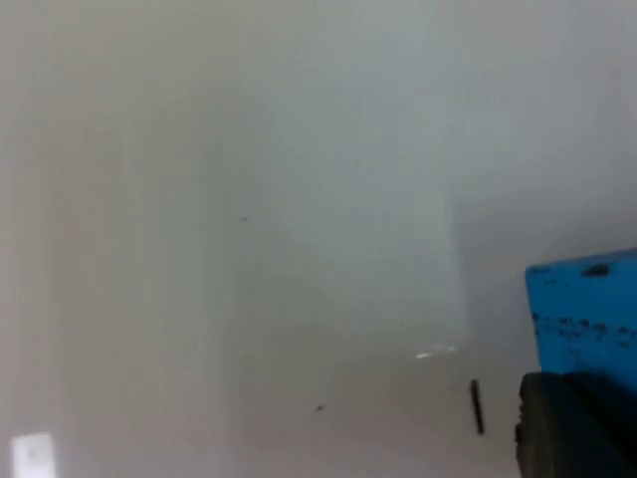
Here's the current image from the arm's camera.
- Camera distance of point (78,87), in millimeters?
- 138 mm.
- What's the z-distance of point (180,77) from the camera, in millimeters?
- That's 141 mm.
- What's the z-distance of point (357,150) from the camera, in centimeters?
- Somewhere near 14 cm.
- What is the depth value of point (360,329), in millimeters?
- 141 mm or so.
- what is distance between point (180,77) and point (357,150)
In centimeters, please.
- Looks like 4 cm.
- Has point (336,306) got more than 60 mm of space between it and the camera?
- yes
